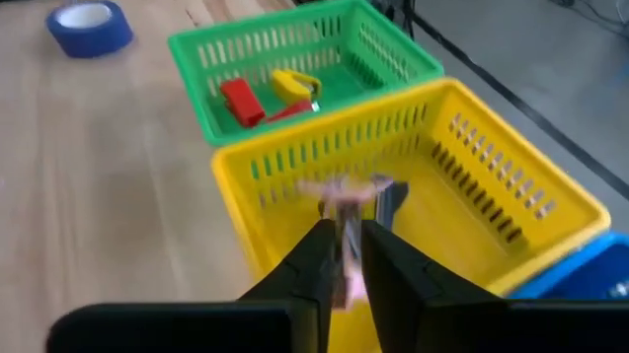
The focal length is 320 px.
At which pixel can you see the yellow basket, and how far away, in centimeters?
(493, 186), 18.1 centimeters

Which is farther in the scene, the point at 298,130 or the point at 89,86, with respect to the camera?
the point at 89,86

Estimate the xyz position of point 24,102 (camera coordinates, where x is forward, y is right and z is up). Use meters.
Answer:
(0.255, -0.231, 0.059)

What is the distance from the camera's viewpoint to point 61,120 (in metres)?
0.24

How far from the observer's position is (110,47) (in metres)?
0.29

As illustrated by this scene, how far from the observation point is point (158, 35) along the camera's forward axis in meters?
0.32

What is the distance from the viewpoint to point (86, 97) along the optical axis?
262mm

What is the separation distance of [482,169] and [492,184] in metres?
0.01

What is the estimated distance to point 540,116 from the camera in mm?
1510

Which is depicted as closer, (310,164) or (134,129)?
(310,164)

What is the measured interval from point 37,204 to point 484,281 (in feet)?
0.88

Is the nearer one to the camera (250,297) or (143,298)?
(250,297)

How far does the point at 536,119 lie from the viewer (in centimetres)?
149.3

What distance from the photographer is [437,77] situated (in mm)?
192

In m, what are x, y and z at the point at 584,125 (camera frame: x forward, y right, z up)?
(1.479, 1.286, 0.242)

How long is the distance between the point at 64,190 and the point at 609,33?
9.668ft

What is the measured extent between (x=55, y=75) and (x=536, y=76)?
211.6cm

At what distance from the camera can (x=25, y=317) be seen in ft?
0.53
